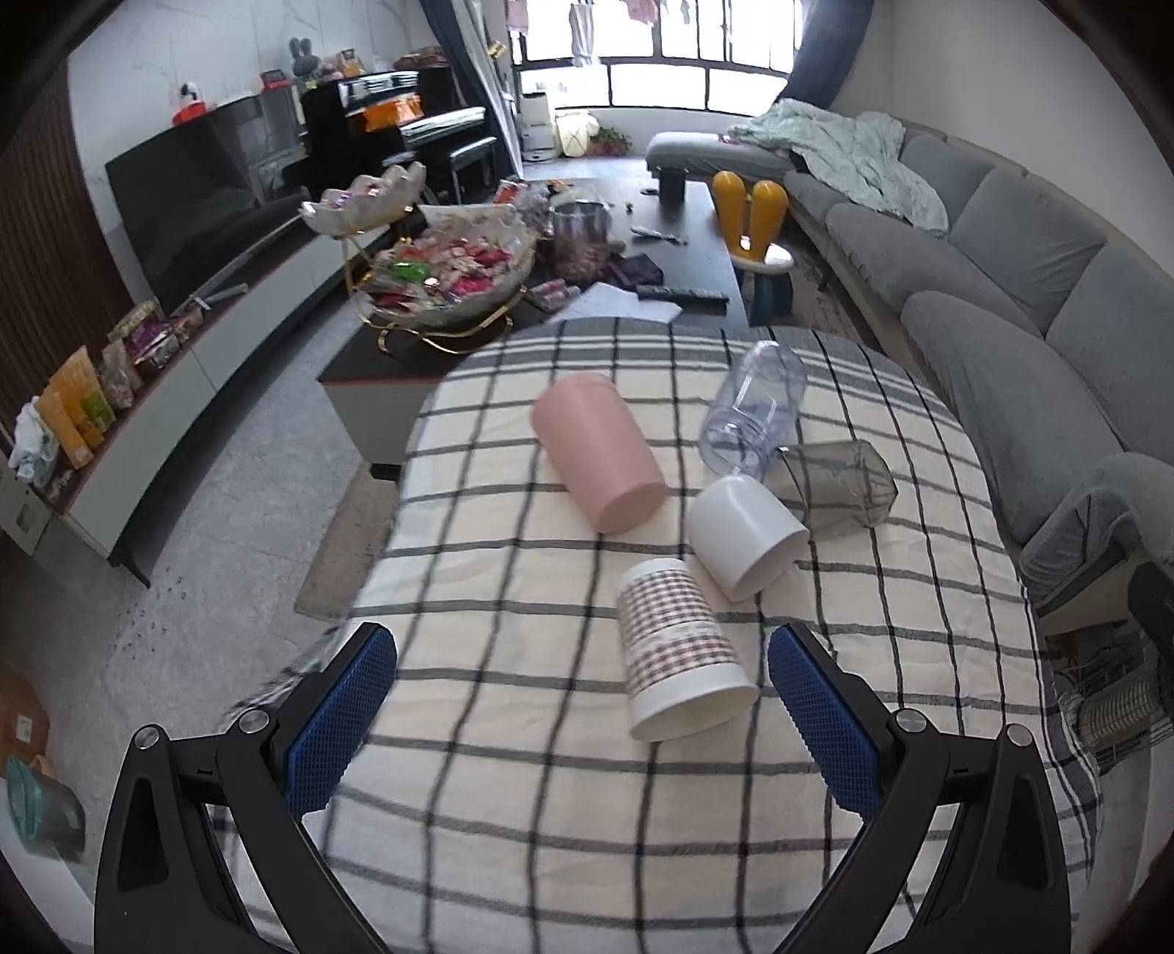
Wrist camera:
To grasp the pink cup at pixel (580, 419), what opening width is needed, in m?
0.065 m
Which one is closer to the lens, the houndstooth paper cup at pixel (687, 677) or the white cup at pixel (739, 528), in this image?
the houndstooth paper cup
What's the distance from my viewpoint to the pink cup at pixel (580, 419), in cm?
31.7 cm
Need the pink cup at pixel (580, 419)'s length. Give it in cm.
12.2 cm
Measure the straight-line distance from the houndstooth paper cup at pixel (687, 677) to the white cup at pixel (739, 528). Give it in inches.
4.0 in
